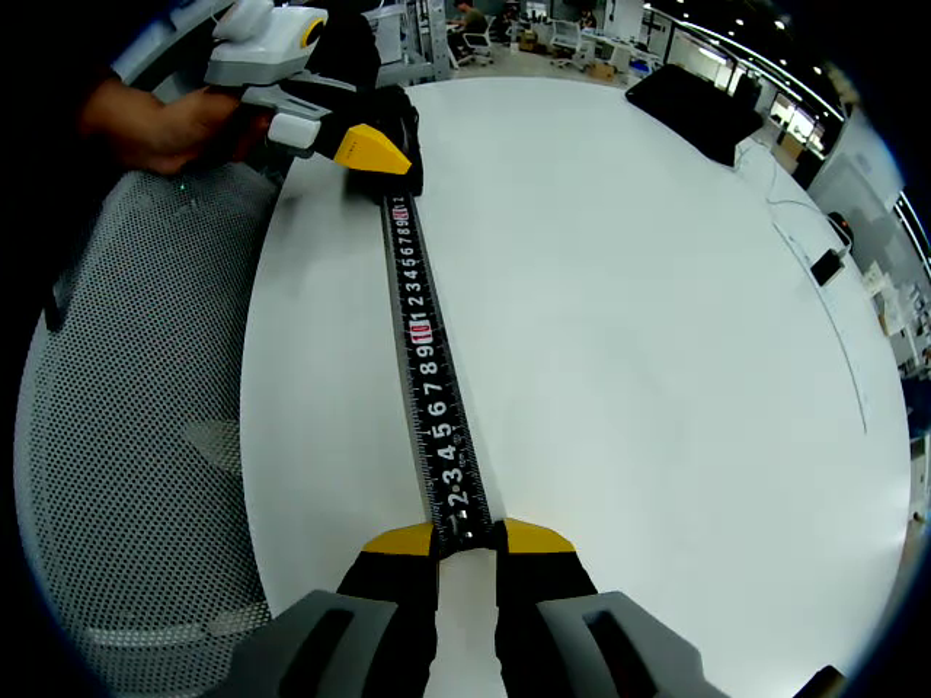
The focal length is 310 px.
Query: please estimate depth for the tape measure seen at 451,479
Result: Around 4 inches.
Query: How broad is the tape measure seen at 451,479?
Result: It measures about 1 inch.
